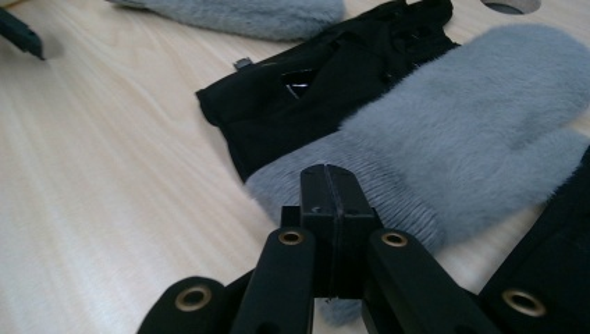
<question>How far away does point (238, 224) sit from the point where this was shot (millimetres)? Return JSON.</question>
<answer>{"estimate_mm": 168}</answer>
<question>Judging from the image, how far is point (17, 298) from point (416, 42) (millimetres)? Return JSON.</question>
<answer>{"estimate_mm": 286}</answer>
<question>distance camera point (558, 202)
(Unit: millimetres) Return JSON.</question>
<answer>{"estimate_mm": 145}</answer>
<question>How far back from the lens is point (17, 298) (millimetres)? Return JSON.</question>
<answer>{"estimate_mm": 155}</answer>
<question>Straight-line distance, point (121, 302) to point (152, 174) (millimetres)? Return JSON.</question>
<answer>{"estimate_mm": 74}</answer>
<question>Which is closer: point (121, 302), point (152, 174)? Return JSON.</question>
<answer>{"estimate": "point (121, 302)"}</answer>
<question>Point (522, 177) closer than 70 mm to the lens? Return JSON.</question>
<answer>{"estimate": false}</answer>
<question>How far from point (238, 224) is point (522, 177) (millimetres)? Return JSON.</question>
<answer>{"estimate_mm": 145}</answer>
